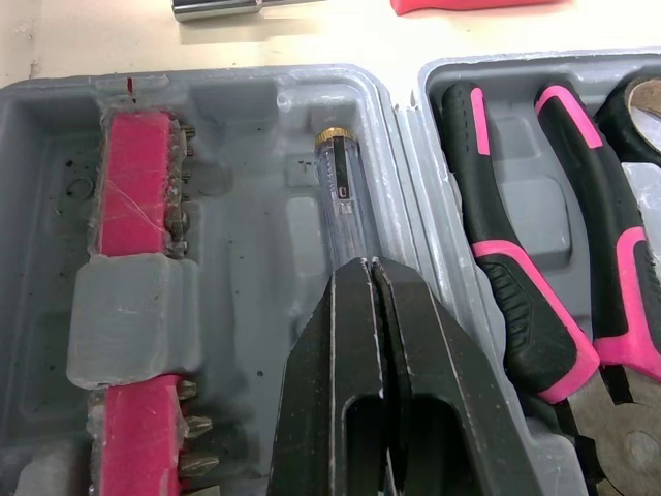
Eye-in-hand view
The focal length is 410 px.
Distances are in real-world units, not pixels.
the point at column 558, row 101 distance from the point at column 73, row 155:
152 mm
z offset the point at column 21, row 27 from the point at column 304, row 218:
34 mm
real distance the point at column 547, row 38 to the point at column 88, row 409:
197 mm
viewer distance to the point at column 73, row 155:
121 mm
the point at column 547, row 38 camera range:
157 mm
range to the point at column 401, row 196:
111 mm
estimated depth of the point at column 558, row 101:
129 mm
